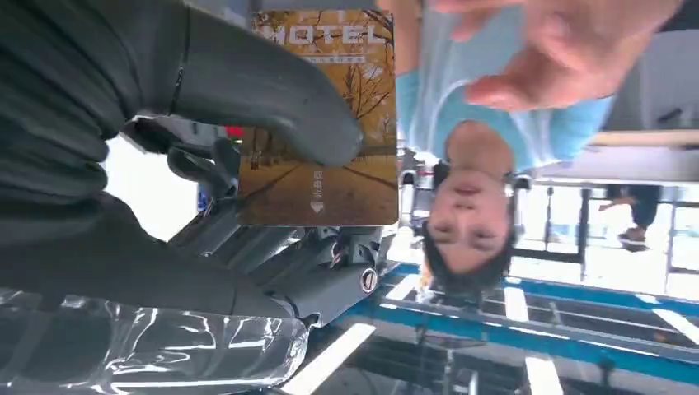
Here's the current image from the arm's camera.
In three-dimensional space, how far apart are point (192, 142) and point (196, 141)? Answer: roughly 1.9 cm
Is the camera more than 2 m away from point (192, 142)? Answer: no
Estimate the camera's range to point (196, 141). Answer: roughly 130.6 cm
